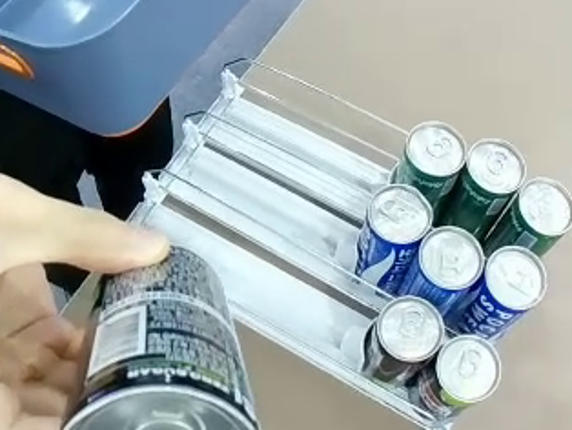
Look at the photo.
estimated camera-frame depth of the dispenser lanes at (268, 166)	68.4 centimetres.
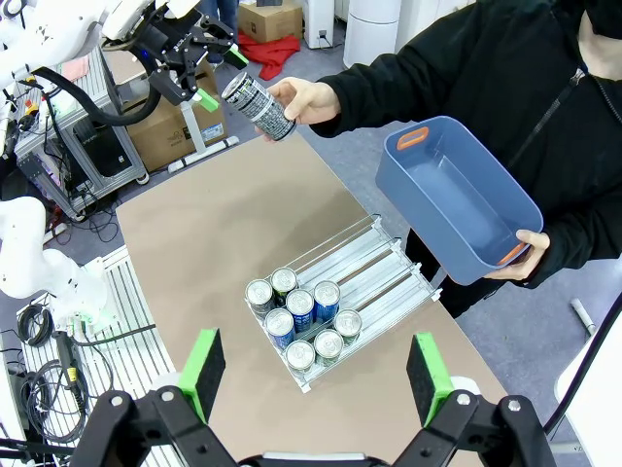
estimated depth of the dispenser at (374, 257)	82.5 centimetres.
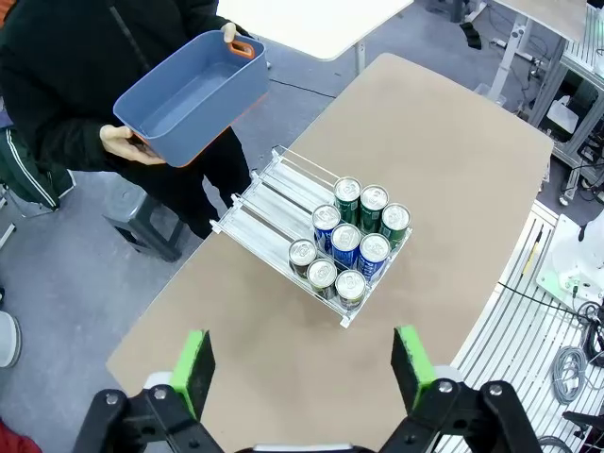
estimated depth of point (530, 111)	163.7 centimetres.
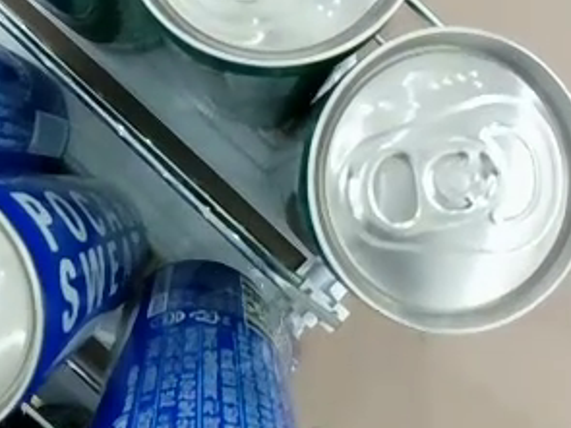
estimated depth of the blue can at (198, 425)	12.4 centimetres.
